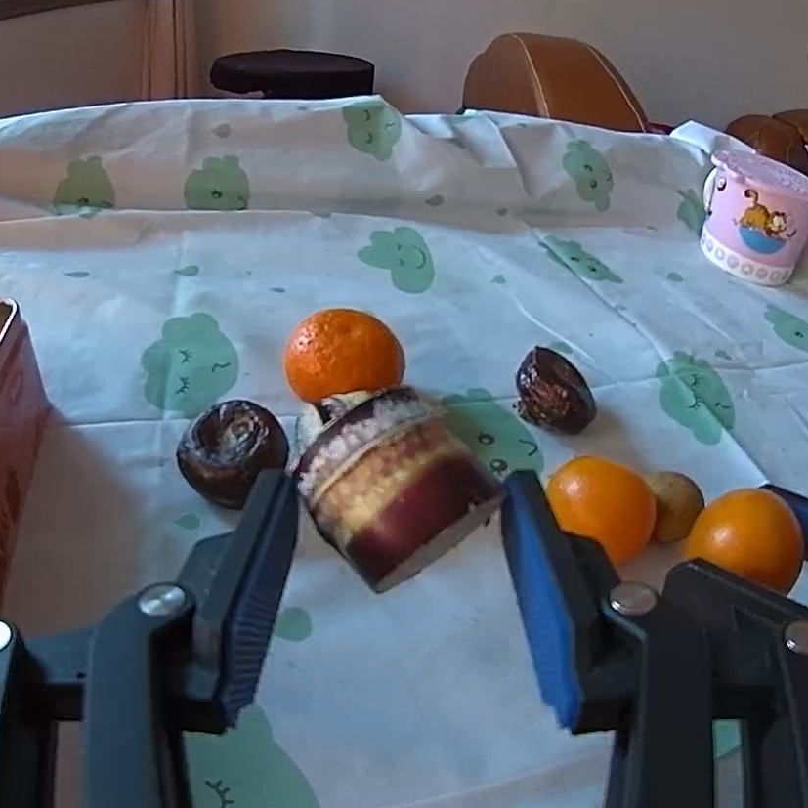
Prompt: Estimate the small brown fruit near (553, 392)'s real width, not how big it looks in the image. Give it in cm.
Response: Best guess: 3.6 cm.

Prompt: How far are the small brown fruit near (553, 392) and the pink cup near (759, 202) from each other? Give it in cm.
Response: I'd say 28.6 cm.

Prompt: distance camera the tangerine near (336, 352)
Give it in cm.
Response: The tangerine near (336, 352) sits about 22.1 cm away.

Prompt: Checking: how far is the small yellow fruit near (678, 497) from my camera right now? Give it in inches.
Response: Maybe 7.3 in.

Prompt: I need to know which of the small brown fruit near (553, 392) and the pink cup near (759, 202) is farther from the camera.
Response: Looks like the pink cup.

